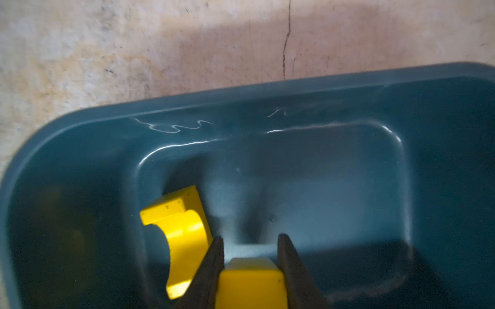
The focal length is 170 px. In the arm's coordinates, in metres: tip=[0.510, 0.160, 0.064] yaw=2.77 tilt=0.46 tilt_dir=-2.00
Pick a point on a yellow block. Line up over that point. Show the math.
Yellow block: at (250, 286)
Spot straight below the gripper: (249, 250)
Offset right in the picture: about 0.000 m
Offset up in the picture: about -0.002 m
Picture right, in the arm's axes = (cos(yaw), sin(yaw)) = (cos(2.77), sin(2.77)) = (-0.932, 0.363)
Picture up, in the arm's axes = (-sin(yaw), cos(yaw)) = (-0.363, -0.932)
Move = offset right * picture right + offset up * picture up = 0.000 * (-0.932, 0.363) + (-0.002) * (-0.363, -0.932) = (0.001, 0.002) m
Target = tip + move = (0.510, 0.160) + (0.001, 0.002) = (0.511, 0.162) m
Distance to move = sqrt(0.001^2 + 0.002^2) = 0.002 m
Lined up before moving (within 0.02 m)? 0.002 < 0.02, so yes
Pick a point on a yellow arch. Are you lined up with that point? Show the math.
Yellow arch: at (182, 232)
Spot straight below the gripper: (249, 250)
Offset right in the picture: about -0.044 m
Offset up in the picture: about 0.001 m
Picture right, in the arm's axes = (cos(yaw), sin(yaw)) = (cos(2.77), sin(2.77)) = (-0.932, 0.363)
Picture up, in the arm's axes = (-sin(yaw), cos(yaw)) = (-0.363, -0.932)
Move = offset right * picture right + offset up * picture up = -0.044 * (-0.932, 0.363) + 0.001 * (-0.363, -0.932) = (0.041, -0.017) m
Target = tip + move = (0.510, 0.160) + (0.041, -0.017) = (0.551, 0.143) m
Distance to move = sqrt(0.041^2 + (-0.017)^2) = 0.044 m
Lined up (within 0.02 m)? 0.044 >= 0.02, so no
